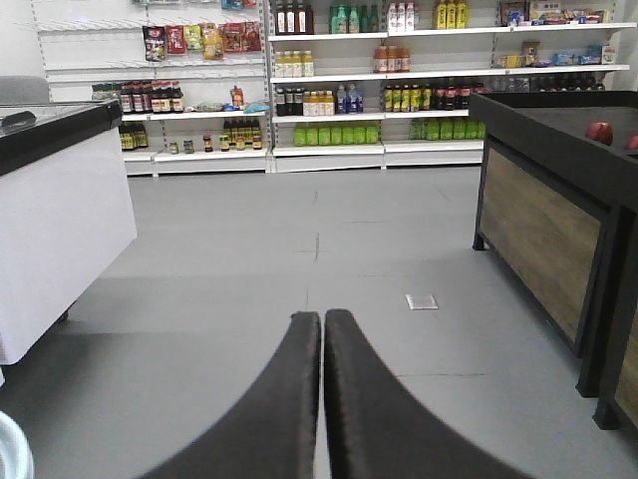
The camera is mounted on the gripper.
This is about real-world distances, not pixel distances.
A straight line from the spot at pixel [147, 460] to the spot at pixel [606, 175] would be 1.38 m long.
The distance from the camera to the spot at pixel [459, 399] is 1.49 m.
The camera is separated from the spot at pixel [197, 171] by 4.02 m.
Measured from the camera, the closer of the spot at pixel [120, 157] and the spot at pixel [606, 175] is the spot at pixel [606, 175].
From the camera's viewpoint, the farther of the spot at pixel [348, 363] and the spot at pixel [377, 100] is the spot at pixel [377, 100].
